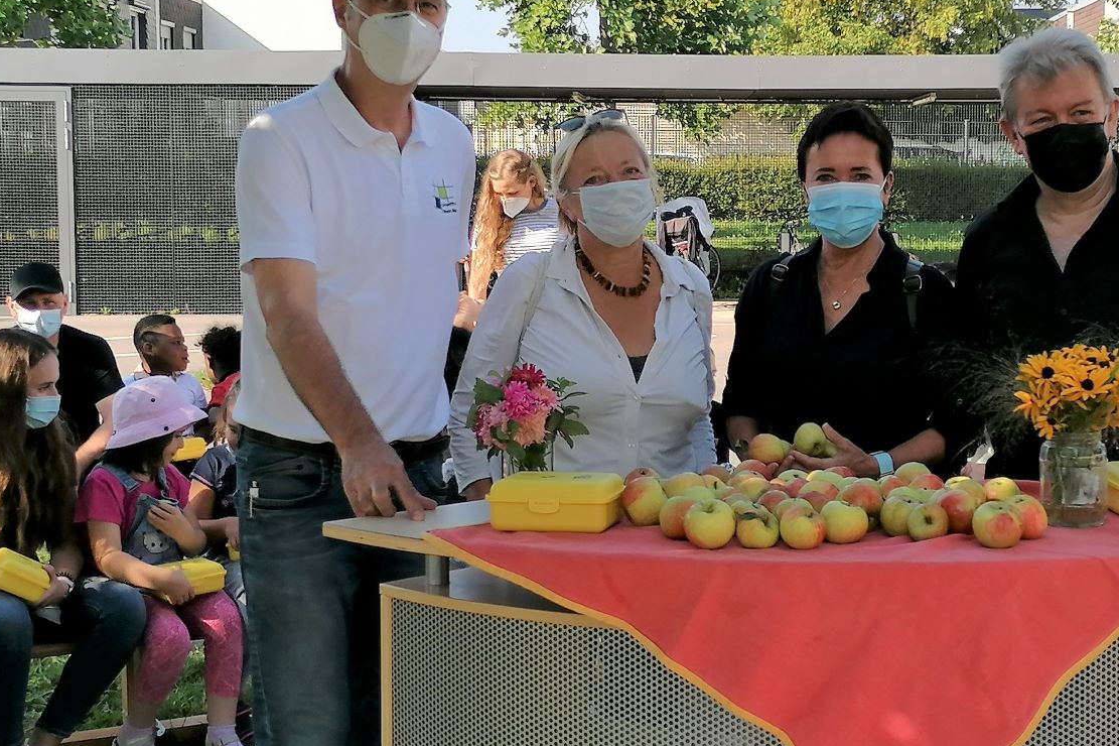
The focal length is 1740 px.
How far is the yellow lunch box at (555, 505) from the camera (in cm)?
323.8
